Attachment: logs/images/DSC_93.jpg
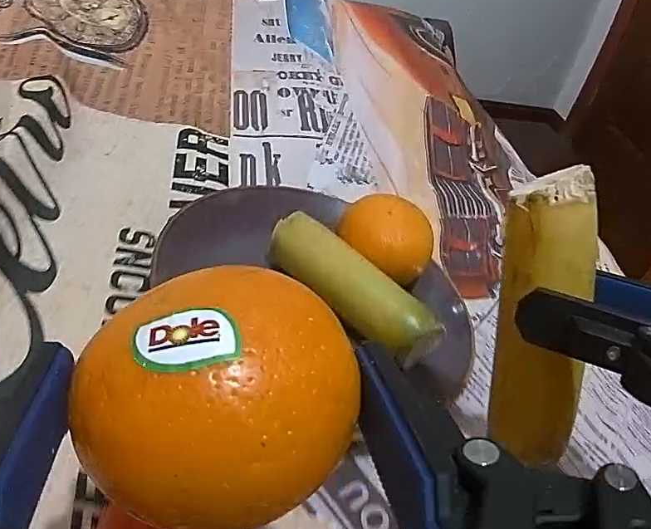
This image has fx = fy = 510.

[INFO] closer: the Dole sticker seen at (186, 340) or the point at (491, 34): The Dole sticker seen at (186, 340)
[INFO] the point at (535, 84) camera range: 202.3 cm
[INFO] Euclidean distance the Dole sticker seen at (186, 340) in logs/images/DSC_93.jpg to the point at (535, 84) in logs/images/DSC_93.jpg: 229.9 cm
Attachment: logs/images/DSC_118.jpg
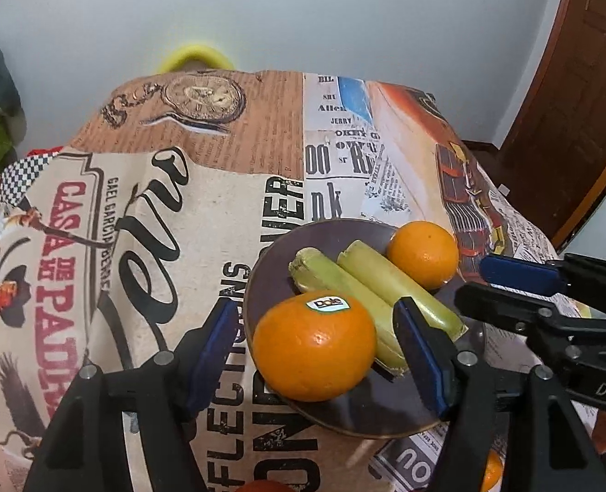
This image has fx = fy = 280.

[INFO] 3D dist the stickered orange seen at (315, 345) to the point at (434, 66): 162.0 cm
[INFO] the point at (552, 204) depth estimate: 137.9 cm
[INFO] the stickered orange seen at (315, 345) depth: 12.3 cm
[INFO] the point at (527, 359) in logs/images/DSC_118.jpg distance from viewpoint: 19.5 cm
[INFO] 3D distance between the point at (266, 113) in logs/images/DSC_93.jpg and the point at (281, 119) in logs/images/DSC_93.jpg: 1.5 cm
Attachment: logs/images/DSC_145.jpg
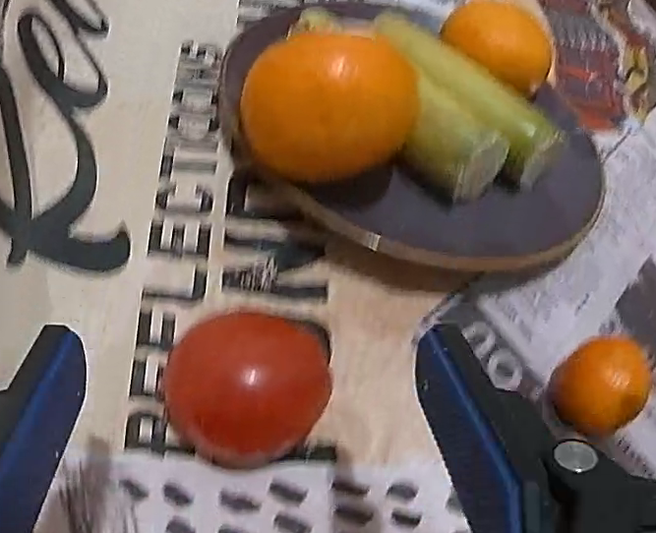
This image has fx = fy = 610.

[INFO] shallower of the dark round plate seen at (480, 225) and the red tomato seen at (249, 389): The red tomato
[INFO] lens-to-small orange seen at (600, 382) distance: 20.3 cm
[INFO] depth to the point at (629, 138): 32.8 cm
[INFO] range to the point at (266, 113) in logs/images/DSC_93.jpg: 43.3 cm
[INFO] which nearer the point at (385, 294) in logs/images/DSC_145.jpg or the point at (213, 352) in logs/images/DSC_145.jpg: The point at (213, 352) in logs/images/DSC_145.jpg
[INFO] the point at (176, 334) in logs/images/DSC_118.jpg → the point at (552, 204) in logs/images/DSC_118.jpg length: 221.3 cm
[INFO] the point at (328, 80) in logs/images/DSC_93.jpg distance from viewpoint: 48.1 cm
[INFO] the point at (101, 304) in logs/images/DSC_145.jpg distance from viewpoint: 20.5 cm
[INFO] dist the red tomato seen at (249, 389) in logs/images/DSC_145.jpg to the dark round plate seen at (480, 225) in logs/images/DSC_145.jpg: 13.6 cm
